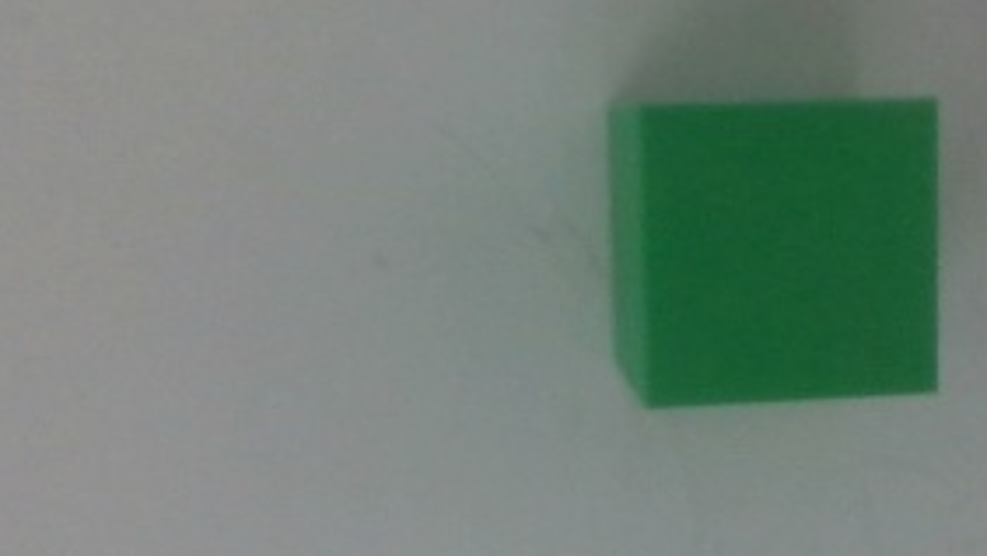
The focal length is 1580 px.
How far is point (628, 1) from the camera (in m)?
0.292
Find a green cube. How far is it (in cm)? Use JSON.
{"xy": [771, 194], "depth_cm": 25.2}
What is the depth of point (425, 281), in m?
0.291
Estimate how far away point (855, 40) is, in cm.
30.0
